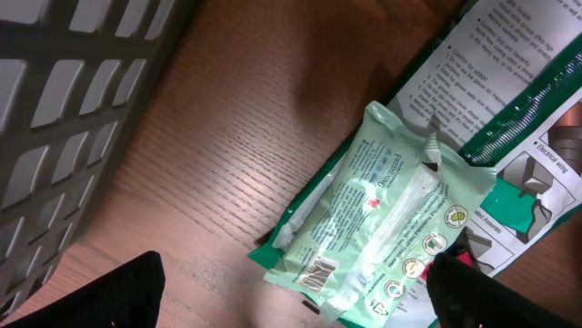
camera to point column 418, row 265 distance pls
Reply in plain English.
In this image, the depth of point column 418, row 265 is roughly 7 inches.
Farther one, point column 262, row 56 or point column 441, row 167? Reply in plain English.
Of point column 262, row 56 and point column 441, row 167, the one with the larger depth is point column 262, row 56.
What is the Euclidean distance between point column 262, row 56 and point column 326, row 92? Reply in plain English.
The segment joining point column 262, row 56 and point column 326, row 92 has a length of 2 inches.
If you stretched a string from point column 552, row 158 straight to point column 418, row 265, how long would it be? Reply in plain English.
In the real scene, point column 552, row 158 and point column 418, row 265 are separated by 4 inches, point to point.
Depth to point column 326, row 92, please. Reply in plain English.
From where the picture was taken, point column 326, row 92 is about 7 inches away.
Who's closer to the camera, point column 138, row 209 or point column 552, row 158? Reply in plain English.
Of point column 138, row 209 and point column 552, row 158, nearest the camera position is point column 552, row 158.
